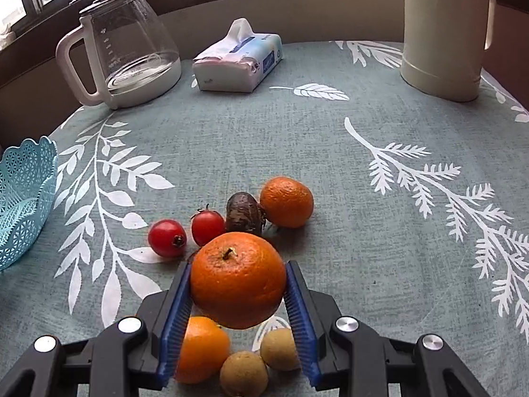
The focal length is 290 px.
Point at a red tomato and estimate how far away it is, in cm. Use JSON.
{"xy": [165, 238], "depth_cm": 20.8}
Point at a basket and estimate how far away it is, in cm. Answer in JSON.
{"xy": [4, 203], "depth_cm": 30.8}
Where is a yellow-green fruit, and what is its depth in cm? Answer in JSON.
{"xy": [276, 349], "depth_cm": 13.9}
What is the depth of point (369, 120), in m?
0.283
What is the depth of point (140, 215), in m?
0.260
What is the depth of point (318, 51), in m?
0.444
